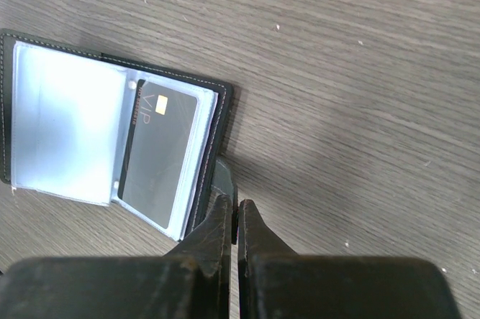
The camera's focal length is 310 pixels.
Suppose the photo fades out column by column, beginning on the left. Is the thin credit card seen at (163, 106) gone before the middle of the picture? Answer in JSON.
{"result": "yes"}
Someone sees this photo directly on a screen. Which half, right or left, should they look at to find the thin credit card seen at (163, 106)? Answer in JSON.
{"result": "left"}
